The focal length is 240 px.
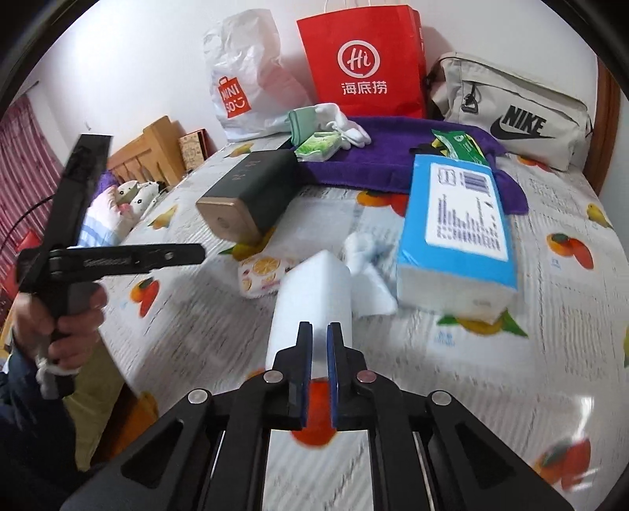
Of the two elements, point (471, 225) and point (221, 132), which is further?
point (221, 132)

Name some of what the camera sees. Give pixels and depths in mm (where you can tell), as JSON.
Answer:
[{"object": "beige Nike bag", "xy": [511, 114]}, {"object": "fruit-print tablecloth", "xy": [550, 315]}, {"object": "blue tissue pack", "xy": [460, 220], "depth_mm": 158}, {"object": "white sponge", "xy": [315, 295], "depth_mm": 144}, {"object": "crumpled white tissue", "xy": [366, 252], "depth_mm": 213}]

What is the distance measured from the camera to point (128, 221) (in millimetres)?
878

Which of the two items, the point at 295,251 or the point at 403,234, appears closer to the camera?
the point at 403,234

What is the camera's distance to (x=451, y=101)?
333 mm

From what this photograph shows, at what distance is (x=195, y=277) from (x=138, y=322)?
100 mm

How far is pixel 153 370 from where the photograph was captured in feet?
0.622

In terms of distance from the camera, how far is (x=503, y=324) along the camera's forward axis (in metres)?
0.156

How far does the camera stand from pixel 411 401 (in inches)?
2.69

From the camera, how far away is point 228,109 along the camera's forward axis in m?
0.453

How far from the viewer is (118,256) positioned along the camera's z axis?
116mm

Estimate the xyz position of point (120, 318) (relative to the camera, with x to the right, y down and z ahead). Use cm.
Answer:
(-27.7, 7.2, 24.5)

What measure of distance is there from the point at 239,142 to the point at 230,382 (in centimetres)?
58.0

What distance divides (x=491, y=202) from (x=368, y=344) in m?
0.160

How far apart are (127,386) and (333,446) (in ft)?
0.745

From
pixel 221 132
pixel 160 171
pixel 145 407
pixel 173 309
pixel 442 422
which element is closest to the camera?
pixel 442 422

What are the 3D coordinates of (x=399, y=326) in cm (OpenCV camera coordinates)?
(6.3, 4.7, 17.9)

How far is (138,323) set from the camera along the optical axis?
0.763 feet
